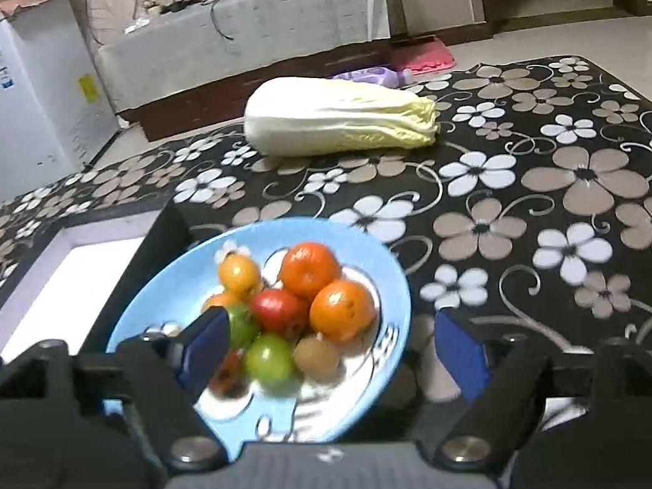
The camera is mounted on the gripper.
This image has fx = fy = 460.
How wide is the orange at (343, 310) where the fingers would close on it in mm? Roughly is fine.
37 millimetres
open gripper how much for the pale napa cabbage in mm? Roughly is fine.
74 millimetres
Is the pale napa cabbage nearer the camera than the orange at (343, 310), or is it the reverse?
the orange
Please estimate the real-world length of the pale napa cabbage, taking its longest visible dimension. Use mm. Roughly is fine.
196 millimetres
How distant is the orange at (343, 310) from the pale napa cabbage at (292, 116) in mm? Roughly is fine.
255 millimetres
